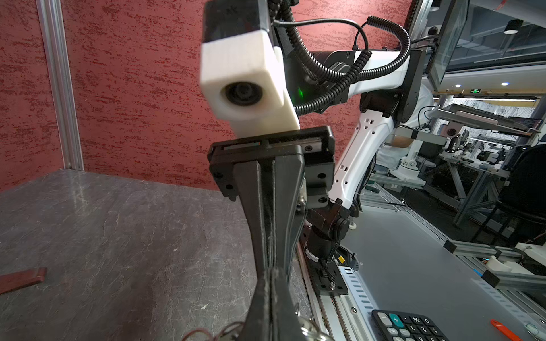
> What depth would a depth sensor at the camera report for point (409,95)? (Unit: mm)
365
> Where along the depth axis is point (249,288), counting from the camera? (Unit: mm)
360
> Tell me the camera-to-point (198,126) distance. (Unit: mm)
654
